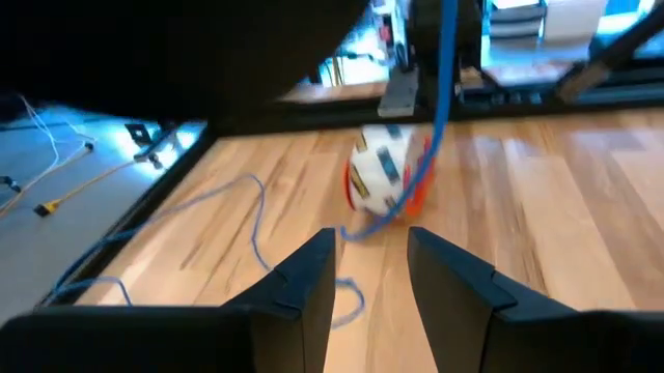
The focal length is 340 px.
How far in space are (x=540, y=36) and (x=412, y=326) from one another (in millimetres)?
2840

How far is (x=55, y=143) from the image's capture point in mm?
3103

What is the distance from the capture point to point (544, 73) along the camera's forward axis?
1.551 feet

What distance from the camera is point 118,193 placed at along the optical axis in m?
2.14

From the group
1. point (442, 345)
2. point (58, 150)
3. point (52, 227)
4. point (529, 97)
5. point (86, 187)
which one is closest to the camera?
point (442, 345)

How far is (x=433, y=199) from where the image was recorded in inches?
13.87

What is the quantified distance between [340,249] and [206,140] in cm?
34.7

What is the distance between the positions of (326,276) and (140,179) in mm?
2518

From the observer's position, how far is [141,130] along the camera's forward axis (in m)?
2.78

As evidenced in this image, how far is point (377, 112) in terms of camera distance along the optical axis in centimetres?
49.2

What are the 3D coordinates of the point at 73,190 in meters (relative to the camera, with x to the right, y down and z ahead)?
(-1.812, 0.003, 2.299)

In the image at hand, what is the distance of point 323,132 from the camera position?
1.684 feet

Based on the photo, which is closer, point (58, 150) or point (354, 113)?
point (354, 113)

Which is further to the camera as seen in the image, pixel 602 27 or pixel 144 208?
pixel 602 27

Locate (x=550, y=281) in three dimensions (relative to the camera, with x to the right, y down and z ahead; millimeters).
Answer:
(166, 71, 257)

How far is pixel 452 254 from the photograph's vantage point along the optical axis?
0.271ft

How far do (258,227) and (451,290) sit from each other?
325 mm
